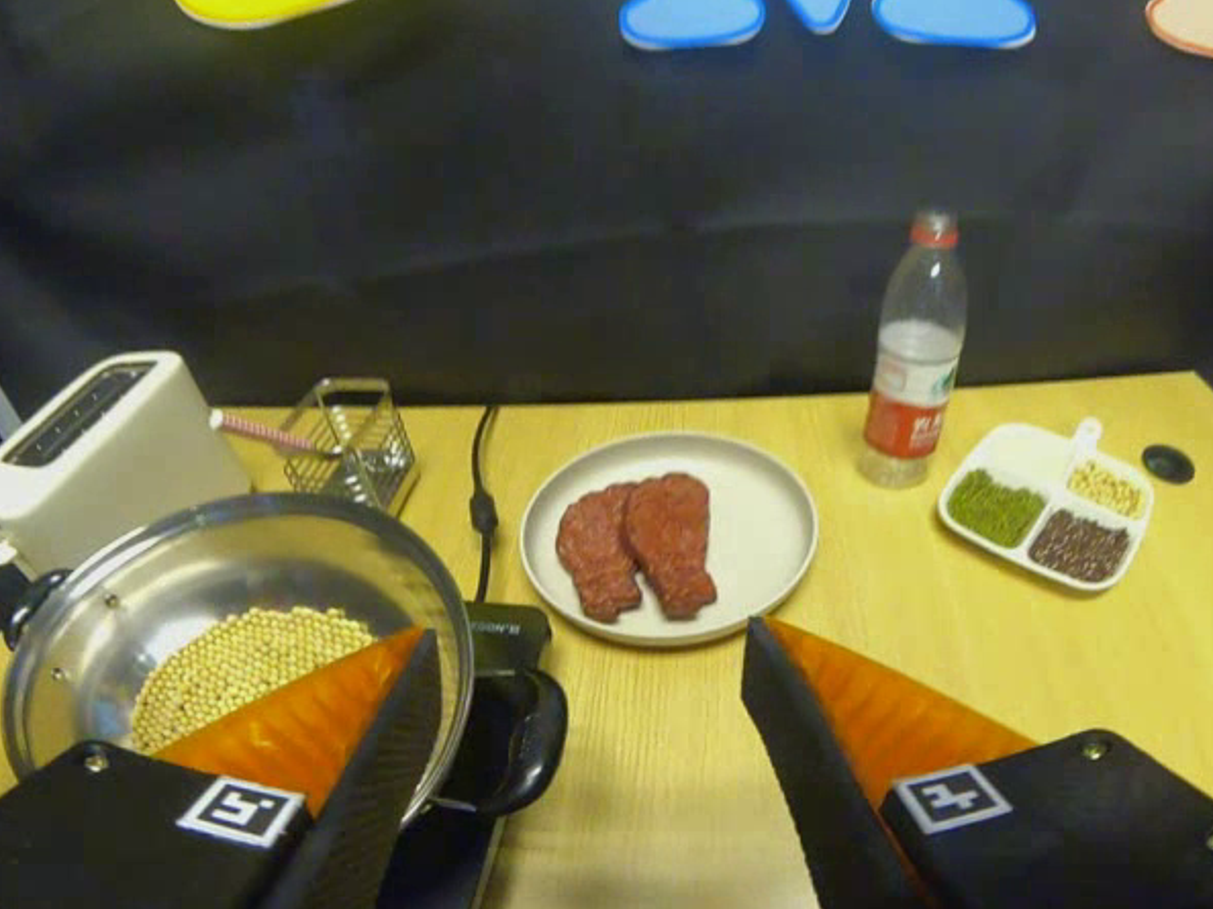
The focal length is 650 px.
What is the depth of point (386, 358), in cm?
65.7
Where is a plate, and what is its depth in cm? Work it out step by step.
Location: (760, 497)
Endpoints: (521, 554), (816, 525)
Size in pixels = sqrt((816 - 521)^2 + (554 - 525)^2) = 296 px
Physical size: about 21.2 cm
Depth = focal length * physical size / size in pixels = 650 * 21.2 / 296 = 46.6 cm
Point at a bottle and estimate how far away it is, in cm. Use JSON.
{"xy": [924, 299], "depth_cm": 39.1}
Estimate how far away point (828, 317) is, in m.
0.560
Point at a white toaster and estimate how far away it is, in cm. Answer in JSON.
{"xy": [115, 456], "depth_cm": 37.2}
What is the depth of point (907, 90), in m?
0.427
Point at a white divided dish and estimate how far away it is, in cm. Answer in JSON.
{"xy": [1024, 452], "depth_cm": 45.5}
